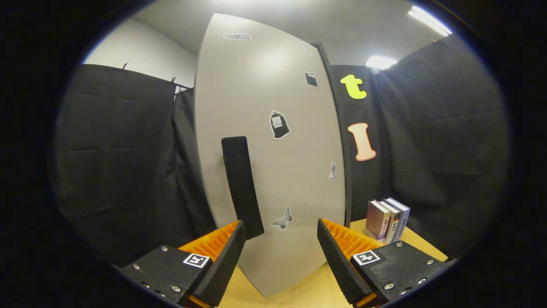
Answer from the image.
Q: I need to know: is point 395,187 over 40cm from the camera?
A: yes
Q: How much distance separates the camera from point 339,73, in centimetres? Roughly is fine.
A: 98cm
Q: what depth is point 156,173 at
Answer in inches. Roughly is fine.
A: 33in
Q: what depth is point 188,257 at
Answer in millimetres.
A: 64mm
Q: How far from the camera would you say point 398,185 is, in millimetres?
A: 790mm
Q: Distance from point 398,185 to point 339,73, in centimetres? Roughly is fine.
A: 105cm
